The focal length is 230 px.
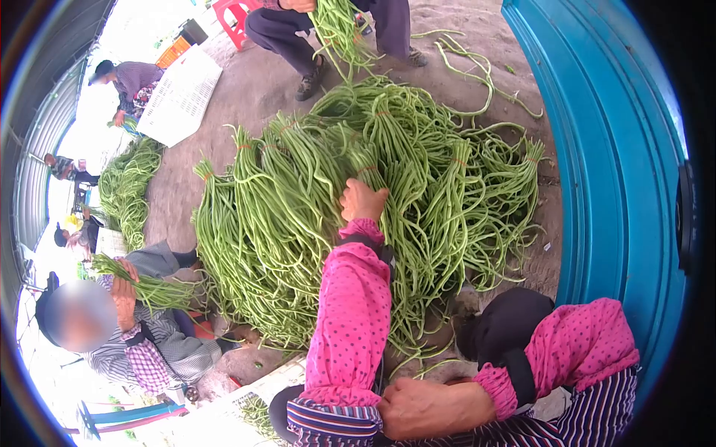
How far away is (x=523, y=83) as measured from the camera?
598 mm

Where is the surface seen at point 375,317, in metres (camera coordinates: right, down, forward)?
(0.040, 0.128, 0.274)

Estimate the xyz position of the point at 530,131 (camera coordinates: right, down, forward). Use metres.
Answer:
(0.659, -0.308, 0.568)

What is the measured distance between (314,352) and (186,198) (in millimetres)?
1223

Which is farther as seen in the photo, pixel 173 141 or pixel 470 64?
pixel 173 141

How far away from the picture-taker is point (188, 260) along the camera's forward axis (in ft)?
2.639

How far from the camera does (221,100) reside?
3.606 ft

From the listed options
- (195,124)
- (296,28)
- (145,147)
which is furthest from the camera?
(145,147)

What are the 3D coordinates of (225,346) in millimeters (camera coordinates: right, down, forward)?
(-437, 470, 663)

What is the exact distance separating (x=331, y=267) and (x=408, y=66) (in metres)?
0.857

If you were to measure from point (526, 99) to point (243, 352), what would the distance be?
1.509 m

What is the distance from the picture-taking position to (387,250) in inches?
14.46

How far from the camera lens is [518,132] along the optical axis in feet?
1.911

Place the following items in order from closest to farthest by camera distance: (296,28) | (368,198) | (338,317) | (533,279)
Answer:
1. (338,317)
2. (368,198)
3. (533,279)
4. (296,28)

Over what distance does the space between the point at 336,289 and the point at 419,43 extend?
43.36 inches

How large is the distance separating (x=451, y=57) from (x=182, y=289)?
4.546ft

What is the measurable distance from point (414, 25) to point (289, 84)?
0.719 metres

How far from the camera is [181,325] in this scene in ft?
2.318

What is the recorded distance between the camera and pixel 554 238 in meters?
0.497

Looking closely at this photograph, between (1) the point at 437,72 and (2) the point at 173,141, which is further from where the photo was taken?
(2) the point at 173,141

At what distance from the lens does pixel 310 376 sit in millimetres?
205

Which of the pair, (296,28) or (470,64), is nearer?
(296,28)

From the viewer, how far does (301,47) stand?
70.1cm
